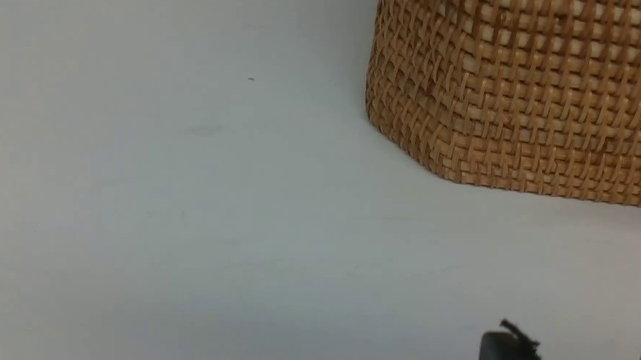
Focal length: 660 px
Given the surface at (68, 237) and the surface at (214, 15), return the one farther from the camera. The surface at (214, 15).
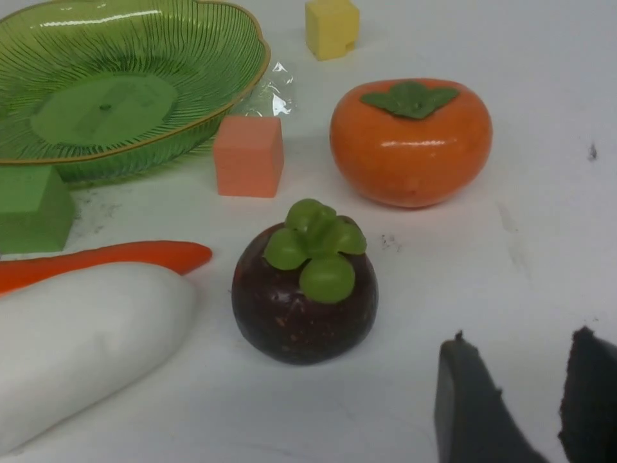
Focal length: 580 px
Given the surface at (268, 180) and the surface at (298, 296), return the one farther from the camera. The surface at (268, 180).
